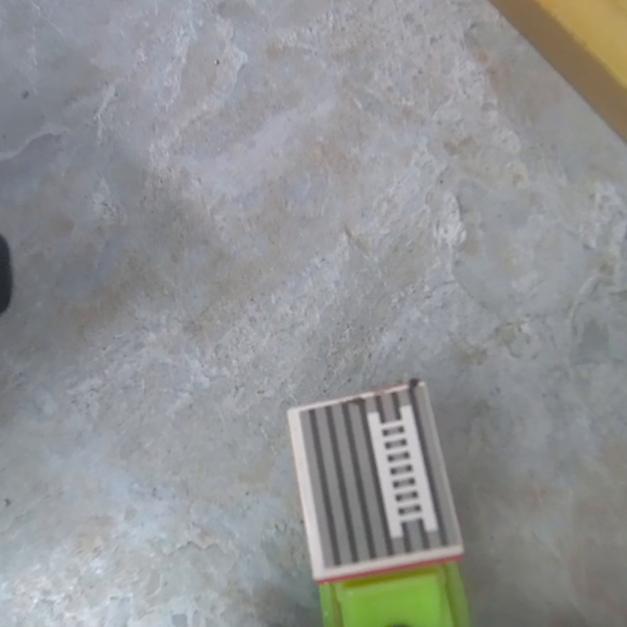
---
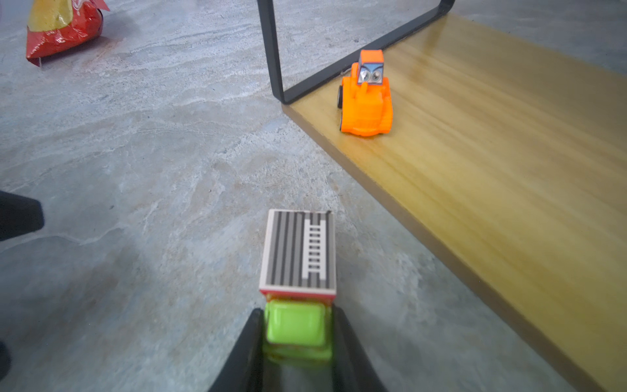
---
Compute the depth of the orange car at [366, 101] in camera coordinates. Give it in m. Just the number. 0.122
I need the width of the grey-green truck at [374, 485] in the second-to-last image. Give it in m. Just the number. 0.026
